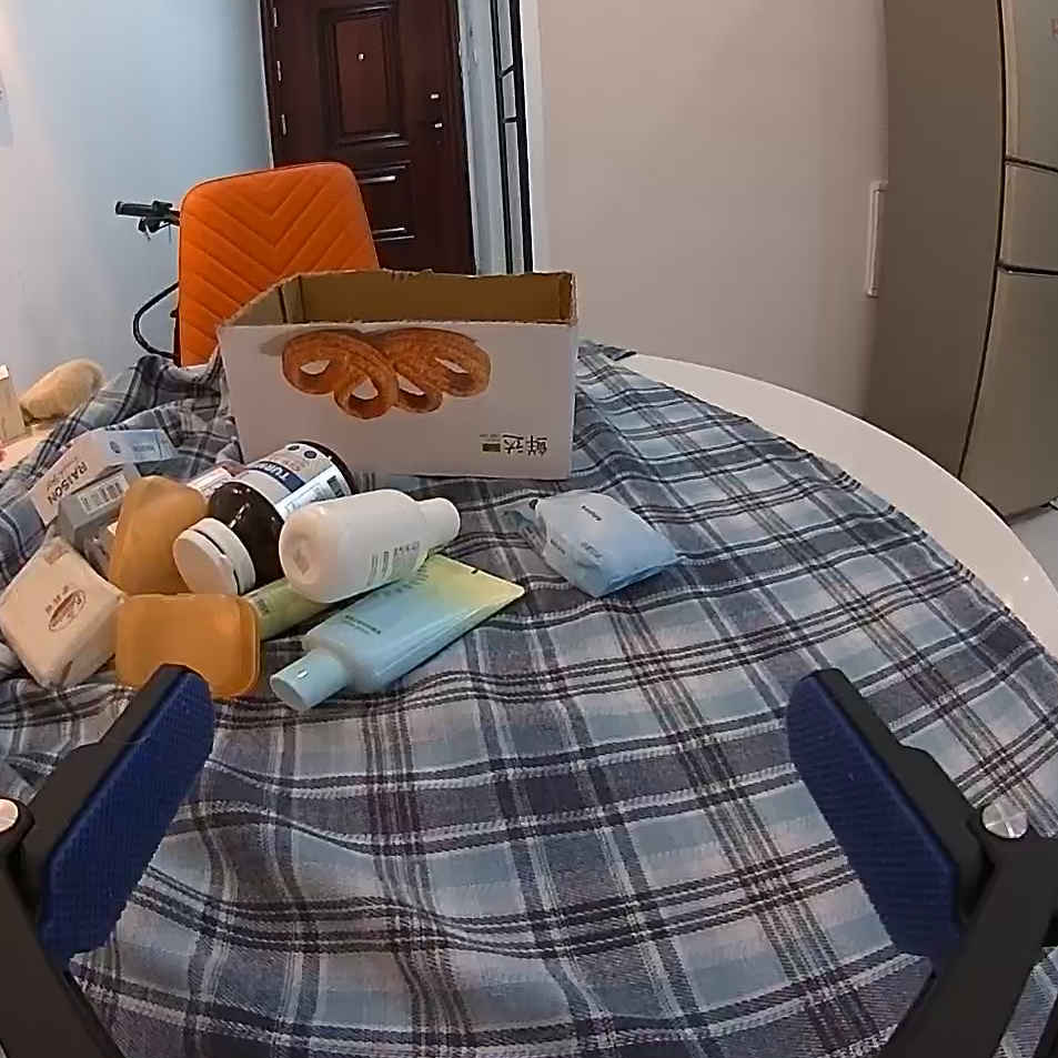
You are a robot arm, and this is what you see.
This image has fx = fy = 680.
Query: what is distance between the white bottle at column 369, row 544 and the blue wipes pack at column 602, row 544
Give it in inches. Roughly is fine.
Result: The distance is about 4 in.
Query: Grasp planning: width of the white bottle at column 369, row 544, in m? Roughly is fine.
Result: 0.04 m wide.
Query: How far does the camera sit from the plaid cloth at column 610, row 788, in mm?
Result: It's roughly 202 mm from the lens.
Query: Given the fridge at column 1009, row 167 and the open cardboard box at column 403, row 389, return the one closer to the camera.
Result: The open cardboard box, I think.
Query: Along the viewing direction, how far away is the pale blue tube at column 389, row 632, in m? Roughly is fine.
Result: About 0.25 m from the camera.
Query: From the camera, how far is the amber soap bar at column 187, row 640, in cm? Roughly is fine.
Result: I'd say 24 cm.
